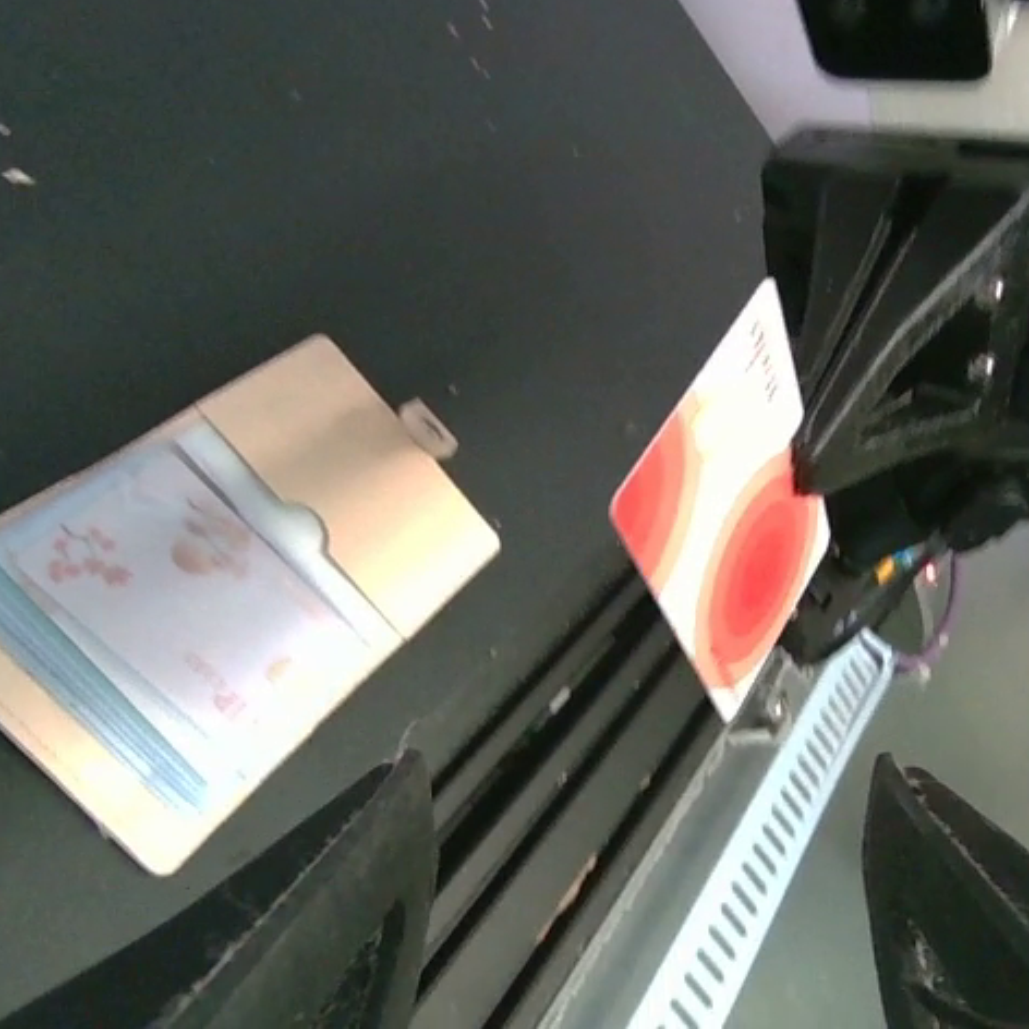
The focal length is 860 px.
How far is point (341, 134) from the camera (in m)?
0.365
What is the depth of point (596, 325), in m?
0.431
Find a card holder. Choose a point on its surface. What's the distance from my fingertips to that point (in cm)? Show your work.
Where the fingertips would meet: at (650, 808), depth ≈ 9.6 cm
Card holder: at (286, 539), depth ≈ 28.0 cm
Ahead = object depth - fingertip depth = 28.0 - 9.6 = 18.4 cm
Right of the fingertips ≈ -11.8 cm
Down from the fingertips ≈ -2.4 cm
Distance = √(ahead² + right² + down²) = √(18.4² + (-11.8)² + (-2.4)²) = 22.0 cm
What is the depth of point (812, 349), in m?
0.182
